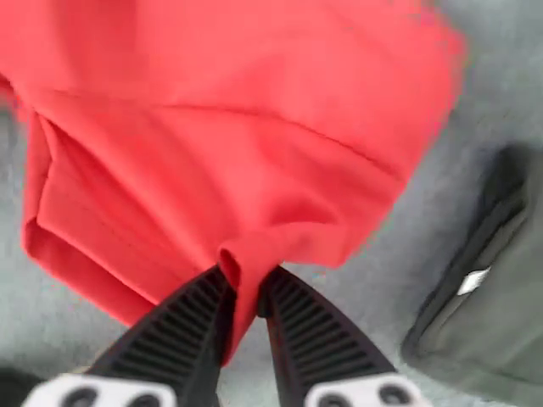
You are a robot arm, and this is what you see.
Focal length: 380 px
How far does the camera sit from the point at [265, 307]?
12.2 cm

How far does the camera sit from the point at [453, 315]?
23.4 cm

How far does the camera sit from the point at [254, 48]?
19.4 cm

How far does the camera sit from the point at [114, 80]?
19.7 cm

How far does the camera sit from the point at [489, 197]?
22.6 cm

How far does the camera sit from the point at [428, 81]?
19.9 cm

